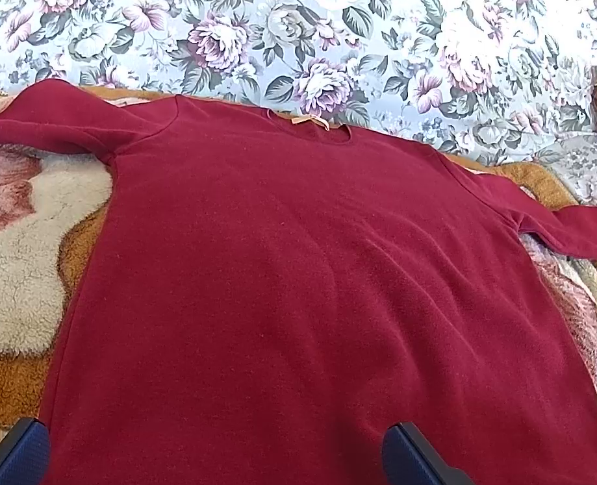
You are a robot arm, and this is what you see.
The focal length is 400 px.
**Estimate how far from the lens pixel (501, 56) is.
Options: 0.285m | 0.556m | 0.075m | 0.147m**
0.556m

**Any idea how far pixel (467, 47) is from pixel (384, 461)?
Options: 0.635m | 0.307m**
0.635m

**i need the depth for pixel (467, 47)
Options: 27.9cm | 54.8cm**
54.8cm

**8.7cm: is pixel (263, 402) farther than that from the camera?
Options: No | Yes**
Yes

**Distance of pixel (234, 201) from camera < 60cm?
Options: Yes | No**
Yes

